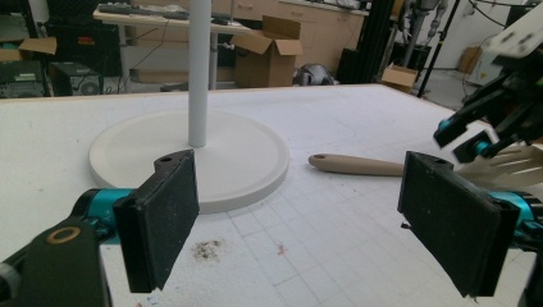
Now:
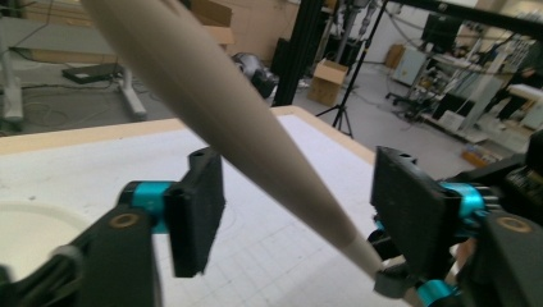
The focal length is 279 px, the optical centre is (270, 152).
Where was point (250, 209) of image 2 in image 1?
[365, 131]
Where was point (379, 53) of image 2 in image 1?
[451, 58]
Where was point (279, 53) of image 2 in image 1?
[344, 63]
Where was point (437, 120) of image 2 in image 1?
hidden
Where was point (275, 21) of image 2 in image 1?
[340, 33]
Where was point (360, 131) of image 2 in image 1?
hidden
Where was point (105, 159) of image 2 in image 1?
[248, 100]
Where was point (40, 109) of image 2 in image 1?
hidden
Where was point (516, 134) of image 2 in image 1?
out of view
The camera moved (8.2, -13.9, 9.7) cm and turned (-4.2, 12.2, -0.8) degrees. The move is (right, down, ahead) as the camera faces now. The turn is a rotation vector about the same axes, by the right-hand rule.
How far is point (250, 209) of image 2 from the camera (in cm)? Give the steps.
In image 1: (365, 131)
Lens distortion: small
Corrected for the turn = (365, 131) rotated by (4.2, -12.2, 0.8) degrees = (303, 113)
Parallax in y = 113 − 209 = -96 px
Pixels from centre = 113 − 152 = -39 px
Depth = (focal length × move down − pixels from centre × move ahead) ÷ parallax = (279 × (-13.9) − (-39) × 9.7) ÷ (-96) = (-3878.1 − (-378.3)) ÷ (-96) = -3499.8 ÷ (-96) = 36.5 cm
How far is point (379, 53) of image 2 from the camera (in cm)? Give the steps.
In image 1: (451, 58)
Lens distortion: small
Corrected for the turn = (451, 58) rotated by (4.2, -12.2, 0.8) degrees = (380, 48)
Parallax in y = 48 − 53 = -5 px, too small to triangulate
Depth by eye ≈ 484.9 cm
